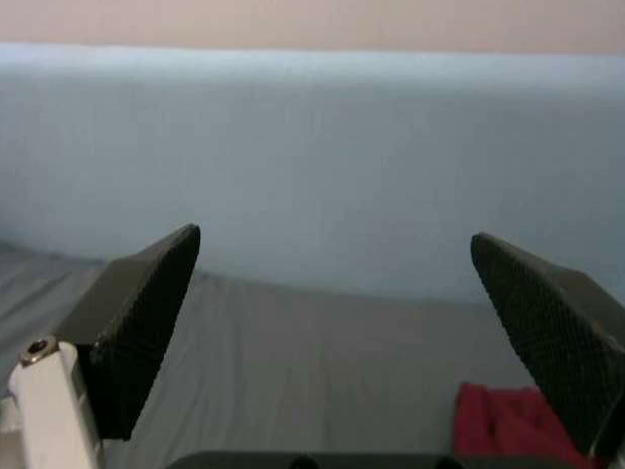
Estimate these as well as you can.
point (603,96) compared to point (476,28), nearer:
point (603,96)
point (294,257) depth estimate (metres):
0.731
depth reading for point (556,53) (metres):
0.673
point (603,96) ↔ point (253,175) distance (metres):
0.645
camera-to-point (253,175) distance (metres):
0.687
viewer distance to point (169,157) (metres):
0.695
